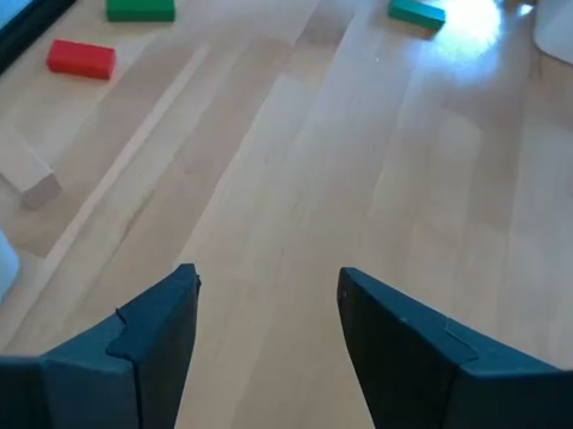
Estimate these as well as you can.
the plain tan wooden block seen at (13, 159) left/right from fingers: left 19.0 centimetres
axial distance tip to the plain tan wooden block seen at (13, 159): 21.3 centimetres
